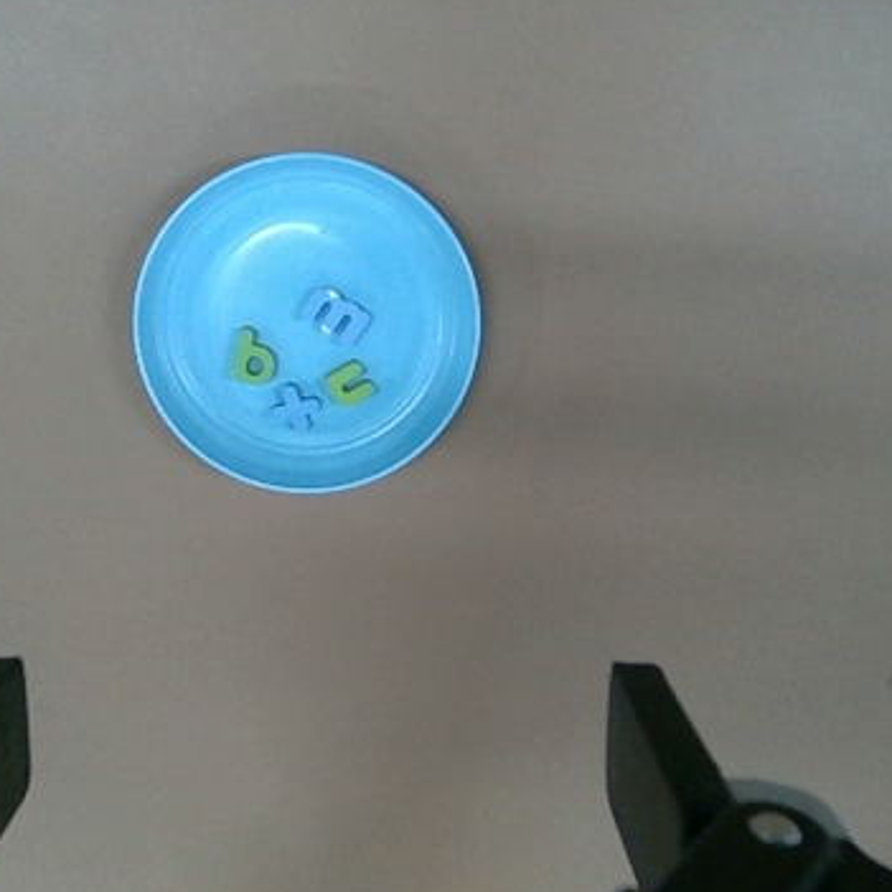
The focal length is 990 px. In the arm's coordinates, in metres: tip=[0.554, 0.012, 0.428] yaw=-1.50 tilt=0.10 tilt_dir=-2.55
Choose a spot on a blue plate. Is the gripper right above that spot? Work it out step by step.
Blue plate: at (306, 303)
Where the gripper would land: (326, 326)
Error right in the picture ≈ -0.011 m
Error up in the picture ≈ 0.014 m
Picture right, in the arm's axes = (cos(yaw), sin(yaw)) = (cos(-1.50), sin(-1.50)) = (0.071, -0.997)
Picture up, in the arm's axes = (-sin(yaw), cos(yaw)) = (0.997, 0.071)
Move = error right · picture right + error up · picture up = -0.011 · (0.071, -0.997) + 0.014 · (0.997, 0.071) = (0.013, 0.012) m
New position = tip + move = (0.554, 0.012) + (0.013, 0.012) = (0.567, 0.024) m
Distance to move = √(0.013² + 0.012²) = 0.018 m
Lined up (within 0.02 m)? 0.018 < 0.02, so yes
